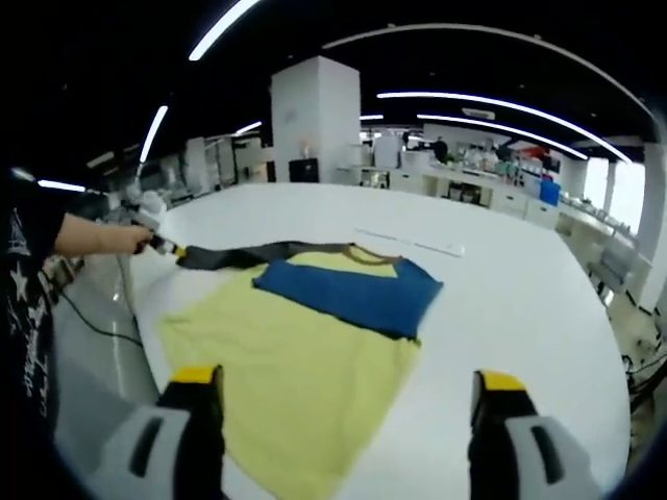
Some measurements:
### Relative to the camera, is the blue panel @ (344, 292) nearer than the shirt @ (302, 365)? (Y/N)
N.

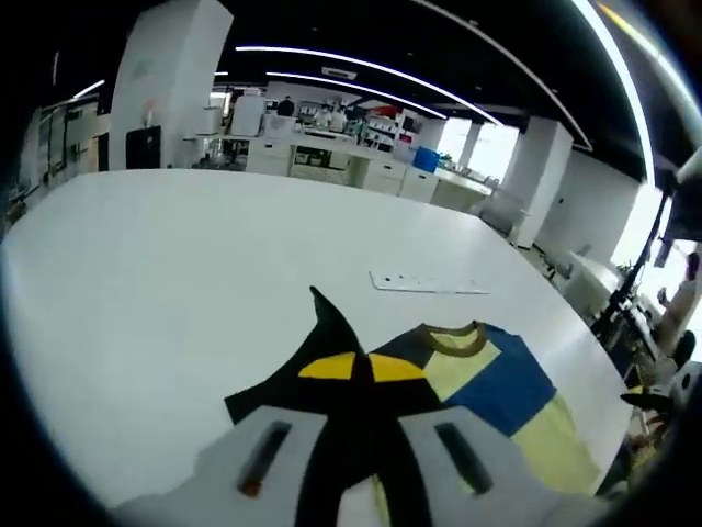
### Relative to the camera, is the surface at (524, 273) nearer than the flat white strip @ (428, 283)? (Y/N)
N.

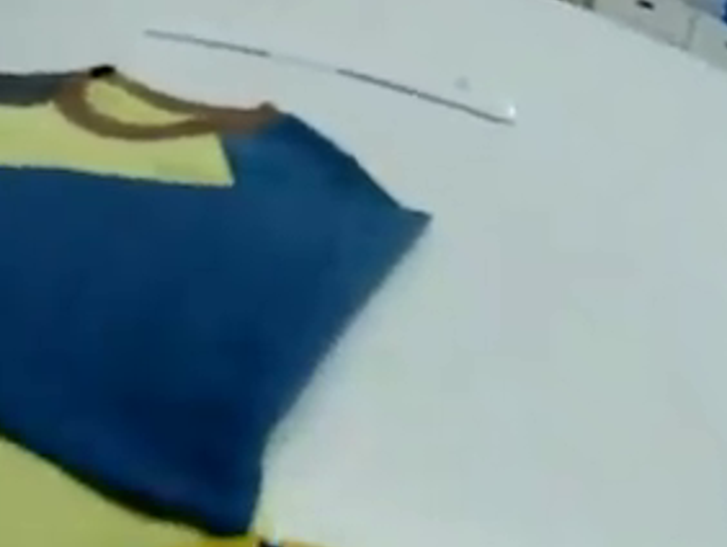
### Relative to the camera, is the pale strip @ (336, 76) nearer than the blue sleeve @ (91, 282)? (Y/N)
N.

